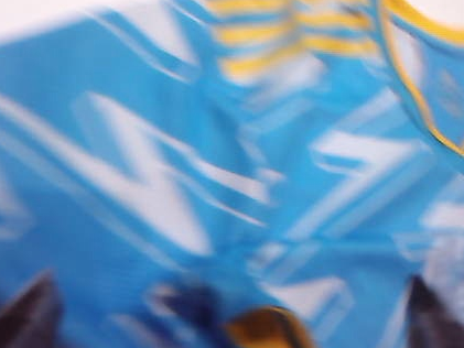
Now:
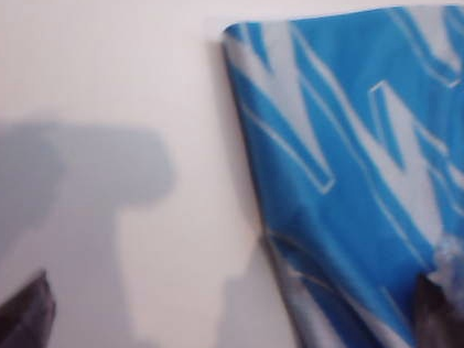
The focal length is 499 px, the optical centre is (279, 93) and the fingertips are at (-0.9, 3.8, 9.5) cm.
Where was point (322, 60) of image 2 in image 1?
[2, 90]
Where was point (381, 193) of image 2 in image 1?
[114, 214]
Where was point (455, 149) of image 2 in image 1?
[202, 143]
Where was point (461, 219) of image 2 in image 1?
[222, 215]
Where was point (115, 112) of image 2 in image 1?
out of view
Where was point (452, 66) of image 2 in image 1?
[187, 58]
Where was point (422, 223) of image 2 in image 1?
[173, 231]
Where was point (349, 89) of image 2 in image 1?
[49, 115]
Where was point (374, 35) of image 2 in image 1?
[75, 47]
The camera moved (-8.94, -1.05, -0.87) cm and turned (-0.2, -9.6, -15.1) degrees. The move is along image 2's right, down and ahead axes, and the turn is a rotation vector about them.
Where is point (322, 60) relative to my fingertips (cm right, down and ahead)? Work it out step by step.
Same point in image 1: (2, 90)
Lens distortion: small
With the camera's turn undone = (2, 90) rotated by (0.2, 9.6, 15.1) degrees = (112, 32)
Shift in x = 112 - 322 = -210 px
Pixels from centre = 112 - 279 = -167 px
Depth = (focal length × move right - pixels from centre × move ahead) / shift = (499 × (-8.94) - (-167) × (-0.87)) / (-210) = (-4461.06 - 145.29) / (-210) = -4606.35 / (-210) = 21.9 cm
Right of the camera = (x - centre x) × depth / focal length = (322 - 279) × 21.9 / 499 = 1.9 cm
Down from the camera = (y - centre y) × depth / focal length = (60 - 93) × 21.9 / 499 = -1.4 cm
Offset = (right, down, depth) - fingertips = (1.9, -1.4, 21.9) - (-0.9, 3.8, 9.5) = (2.8, -5.2, 12.4) cm
Is that point where the fingertips would close? no
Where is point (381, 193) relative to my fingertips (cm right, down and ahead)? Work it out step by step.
Same point in image 1: (114, 214)
Lens distortion: small
With the camera's turn undone = (114, 214) rotated by (0.2, 9.6, 15.1) degrees = (178, 173)
Shift in x = 178 - 381 = -203 px
Pixels from centre = 178 - 279 = -101 px
Depth = (focal length × move right - pixels from centre × move ahead) / shift = (499 × (-8.94) - (-101) × (-0.87)) / (-203) = (-4461.06 - 87.87) / (-203) = -4548.93 / (-203) = 22.4 cm
Right of the camera = (x - centre x) × depth / focal length = (381 - 279) × 22.4 / 499 = 4.6 cm
Down from the camera = (y - centre y) × depth / focal length = (193 - 93) × 22.4 / 499 = 4.5 cm
Offset = (right, down, depth) - fingertips = (4.6, 4.5, 22.4) - (-0.9, 3.8, 9.5) = (5.5, 0.7, 12.9) cm
Is that point where the fingertips would close? no
